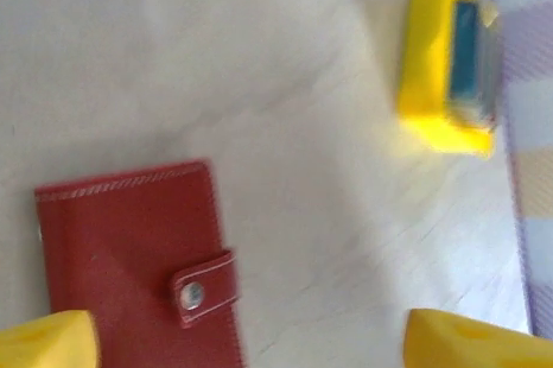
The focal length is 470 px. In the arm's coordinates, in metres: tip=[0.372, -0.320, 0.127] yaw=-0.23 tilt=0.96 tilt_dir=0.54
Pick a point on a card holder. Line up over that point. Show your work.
Card holder: at (138, 289)
Spot straight below the gripper: (53, 294)
Offset right in the picture ~ 0.030 m
Offset up in the picture ~ -0.001 m
Picture right, in the arm's axes = (cos(yaw), sin(yaw)) = (cos(-0.23), sin(-0.23)) = (0.974, -0.228)
Picture up, in the arm's axes = (-sin(yaw), cos(yaw)) = (0.228, 0.974)
Move = offset right * picture right + offset up * picture up = 0.030 * (0.974, -0.228) + (-0.001) * (0.228, 0.974) = (0.029, -0.008) m
New position = tip + move = (0.372, -0.320) + (0.029, -0.008) = (0.401, -0.328) m
Distance to move = sqrt(0.029**2 + (-0.008)**2) = 0.030 m
Lined up before moving (within 0.02 m)? 0.030 >= 0.02, so no
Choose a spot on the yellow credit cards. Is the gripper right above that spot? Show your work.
Yellow credit cards: at (449, 64)
Spot straight below the gripper: (53, 294)
Offset right in the picture ~ 0.271 m
Offset up in the picture ~ 0.141 m
Picture right, in the arm's axes = (cos(yaw), sin(yaw)) = (cos(-0.23), sin(-0.23)) = (0.974, -0.228)
Picture up, in the arm's axes = (-sin(yaw), cos(yaw)) = (0.228, 0.974)
Move = offset right * picture right + offset up * picture up = 0.271 * (0.974, -0.228) + 0.141 * (0.228, 0.974) = (0.296, 0.076) m
New position = tip + move = (0.372, -0.320) + (0.296, 0.076) = (0.668, -0.244) m
Distance to move = sqrt(0.296**2 + 0.076**2) = 0.306 m
Lined up (within 0.02 m)? 0.306 >= 0.02, so no
